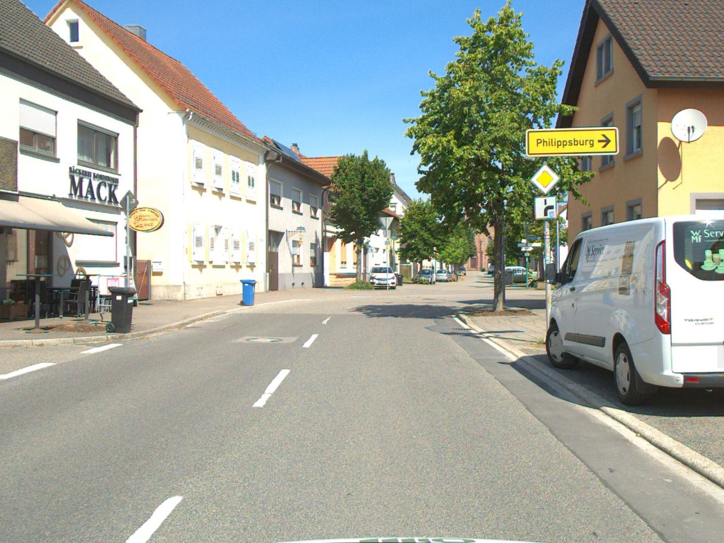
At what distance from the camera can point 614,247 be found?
8.54 m

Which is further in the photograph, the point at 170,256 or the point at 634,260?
the point at 170,256

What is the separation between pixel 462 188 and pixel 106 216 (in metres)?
11.5

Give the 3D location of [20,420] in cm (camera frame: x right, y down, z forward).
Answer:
(-341, 142, 740)

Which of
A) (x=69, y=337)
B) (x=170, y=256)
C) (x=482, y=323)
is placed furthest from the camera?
(x=170, y=256)

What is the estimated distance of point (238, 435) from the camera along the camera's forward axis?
6.81 m

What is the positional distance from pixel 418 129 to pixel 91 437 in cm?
1622

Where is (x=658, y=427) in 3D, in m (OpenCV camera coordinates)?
(2.79, 1.40, 6.81)

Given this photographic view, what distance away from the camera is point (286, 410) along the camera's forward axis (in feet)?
25.7

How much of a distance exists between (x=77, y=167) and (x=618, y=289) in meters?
17.9

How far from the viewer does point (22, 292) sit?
19.8m

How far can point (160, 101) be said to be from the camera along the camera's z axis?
1154 inches

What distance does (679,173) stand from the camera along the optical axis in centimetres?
1947

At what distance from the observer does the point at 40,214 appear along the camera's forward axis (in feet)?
61.1

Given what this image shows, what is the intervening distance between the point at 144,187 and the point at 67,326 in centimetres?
1343

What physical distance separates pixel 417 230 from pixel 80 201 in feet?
179

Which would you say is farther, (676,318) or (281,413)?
(281,413)

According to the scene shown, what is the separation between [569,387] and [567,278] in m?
1.85

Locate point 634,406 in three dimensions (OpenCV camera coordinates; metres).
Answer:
(2.93, 1.38, 7.80)

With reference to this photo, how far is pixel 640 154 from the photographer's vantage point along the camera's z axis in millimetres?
20702

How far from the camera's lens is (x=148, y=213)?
24499 mm

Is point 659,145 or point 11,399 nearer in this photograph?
point 11,399

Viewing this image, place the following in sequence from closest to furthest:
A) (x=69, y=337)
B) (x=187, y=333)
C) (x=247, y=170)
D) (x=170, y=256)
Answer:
(x=69, y=337)
(x=187, y=333)
(x=170, y=256)
(x=247, y=170)
